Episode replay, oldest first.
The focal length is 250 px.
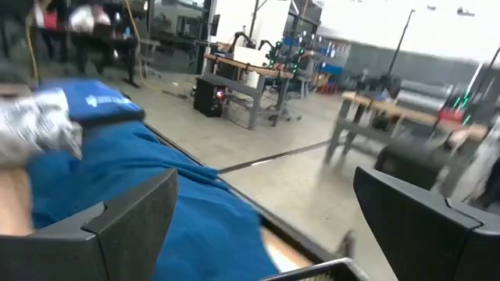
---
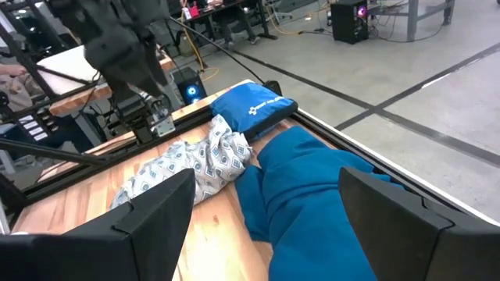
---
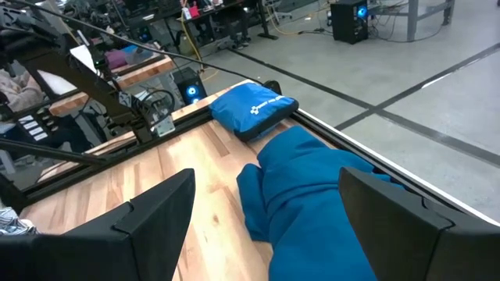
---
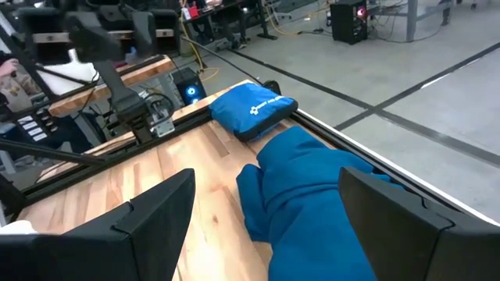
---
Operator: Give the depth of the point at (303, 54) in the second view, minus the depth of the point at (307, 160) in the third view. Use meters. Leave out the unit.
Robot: 3.18
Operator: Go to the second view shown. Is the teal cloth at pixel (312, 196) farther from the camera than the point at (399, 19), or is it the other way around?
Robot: point at (399, 19)
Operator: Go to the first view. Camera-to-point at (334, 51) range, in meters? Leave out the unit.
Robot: 4.59
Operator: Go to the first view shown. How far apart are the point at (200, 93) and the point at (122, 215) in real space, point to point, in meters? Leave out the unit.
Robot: 3.74
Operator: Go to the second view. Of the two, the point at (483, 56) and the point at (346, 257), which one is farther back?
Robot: point at (483, 56)
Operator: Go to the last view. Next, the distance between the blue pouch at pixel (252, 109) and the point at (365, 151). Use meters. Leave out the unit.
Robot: 0.26
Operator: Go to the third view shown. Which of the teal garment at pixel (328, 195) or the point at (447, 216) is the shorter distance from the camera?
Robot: point at (447, 216)
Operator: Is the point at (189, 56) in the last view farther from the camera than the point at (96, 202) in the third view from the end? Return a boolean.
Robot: True
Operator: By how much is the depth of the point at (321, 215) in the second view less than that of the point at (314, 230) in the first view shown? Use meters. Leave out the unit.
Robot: 1.45
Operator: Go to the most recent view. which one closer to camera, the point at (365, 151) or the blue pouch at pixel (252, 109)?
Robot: point at (365, 151)
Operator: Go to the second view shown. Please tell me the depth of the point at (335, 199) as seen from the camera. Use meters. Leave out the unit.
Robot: 0.33
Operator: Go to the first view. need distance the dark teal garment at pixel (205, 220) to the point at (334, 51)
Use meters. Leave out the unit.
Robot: 4.89
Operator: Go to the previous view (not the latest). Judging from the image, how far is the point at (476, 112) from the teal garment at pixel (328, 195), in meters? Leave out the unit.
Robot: 2.05
